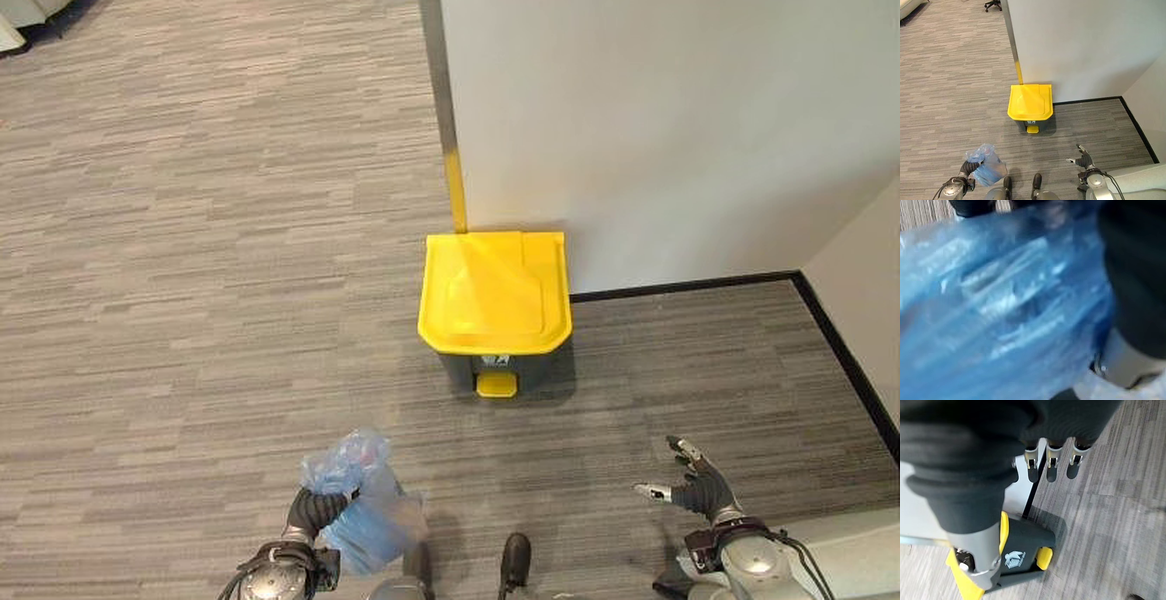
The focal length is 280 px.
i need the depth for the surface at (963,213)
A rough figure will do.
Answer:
~4 in
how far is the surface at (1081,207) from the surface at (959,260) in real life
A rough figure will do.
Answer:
~2 in
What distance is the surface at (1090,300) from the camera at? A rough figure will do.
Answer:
~4 in
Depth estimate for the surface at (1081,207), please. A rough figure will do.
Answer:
~4 in
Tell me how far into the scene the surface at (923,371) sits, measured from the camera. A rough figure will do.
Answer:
~4 in
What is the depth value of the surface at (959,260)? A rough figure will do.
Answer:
~4 in
